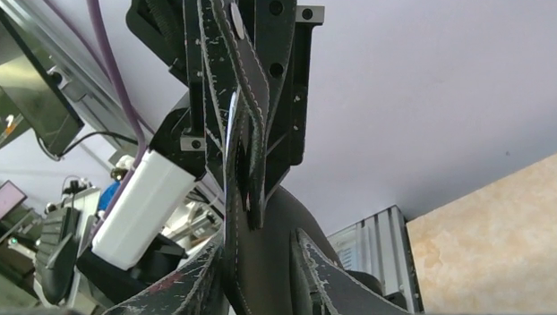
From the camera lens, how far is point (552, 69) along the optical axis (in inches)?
23.40

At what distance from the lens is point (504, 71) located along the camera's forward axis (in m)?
0.607

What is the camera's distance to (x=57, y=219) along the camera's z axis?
0.640 metres

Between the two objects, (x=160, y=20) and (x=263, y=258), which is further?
(x=160, y=20)

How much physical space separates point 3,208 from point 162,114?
128.79 inches

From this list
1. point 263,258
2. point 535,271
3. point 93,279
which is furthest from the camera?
point 535,271

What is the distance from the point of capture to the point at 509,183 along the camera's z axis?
61.6 centimetres

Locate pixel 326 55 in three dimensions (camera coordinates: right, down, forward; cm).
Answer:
(7.7, -16.4, 63.8)

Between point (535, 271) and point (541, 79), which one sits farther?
point (541, 79)

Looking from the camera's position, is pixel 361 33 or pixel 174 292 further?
pixel 361 33

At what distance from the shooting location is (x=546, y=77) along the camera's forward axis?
0.601 metres

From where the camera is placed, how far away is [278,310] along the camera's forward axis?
14.2 centimetres

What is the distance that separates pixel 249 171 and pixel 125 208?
27.8 cm

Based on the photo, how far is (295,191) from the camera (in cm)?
77.8

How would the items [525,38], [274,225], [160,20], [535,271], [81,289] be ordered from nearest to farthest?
[274,225] < [160,20] < [535,271] < [81,289] < [525,38]

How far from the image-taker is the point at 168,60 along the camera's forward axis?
0.314m

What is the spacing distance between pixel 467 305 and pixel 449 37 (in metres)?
0.389

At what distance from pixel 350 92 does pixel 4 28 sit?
519 millimetres

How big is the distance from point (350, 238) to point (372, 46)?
1.209ft

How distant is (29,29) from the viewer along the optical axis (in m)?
0.647

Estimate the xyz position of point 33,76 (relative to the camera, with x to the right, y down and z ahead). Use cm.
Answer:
(-35.9, -11.8, 56.4)

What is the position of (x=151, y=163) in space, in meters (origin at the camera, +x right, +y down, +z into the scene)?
(-0.119, 0.006, 0.362)

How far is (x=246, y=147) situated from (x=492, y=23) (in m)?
0.548
